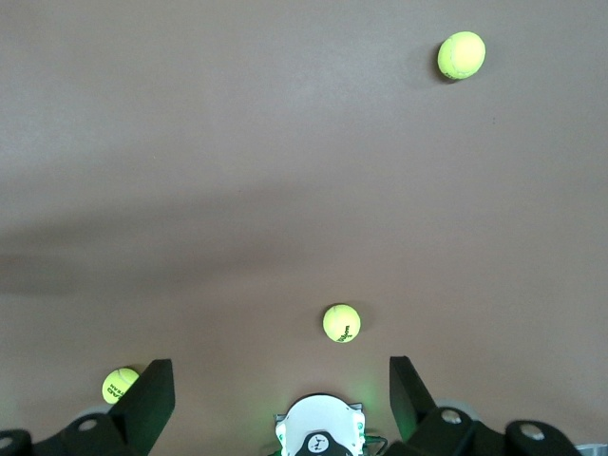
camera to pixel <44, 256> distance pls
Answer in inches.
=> 26.1 inches
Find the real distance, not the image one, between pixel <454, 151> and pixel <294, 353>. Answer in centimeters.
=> 48.3 centimeters
